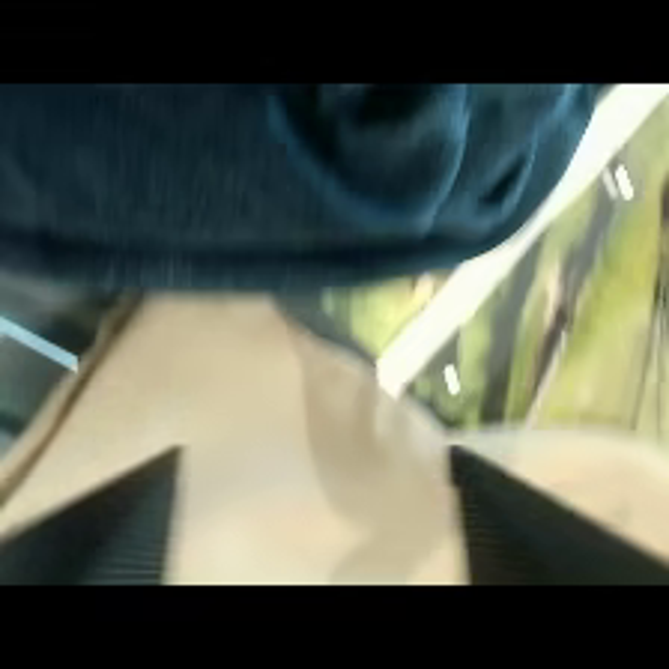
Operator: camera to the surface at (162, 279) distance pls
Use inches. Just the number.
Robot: 7.1
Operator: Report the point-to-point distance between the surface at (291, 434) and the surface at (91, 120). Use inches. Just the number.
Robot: 7.2
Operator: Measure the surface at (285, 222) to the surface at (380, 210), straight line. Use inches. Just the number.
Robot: 1.0
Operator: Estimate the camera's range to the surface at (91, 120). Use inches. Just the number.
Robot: 5.0
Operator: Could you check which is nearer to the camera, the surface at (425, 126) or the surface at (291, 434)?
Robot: surface at (425, 126)
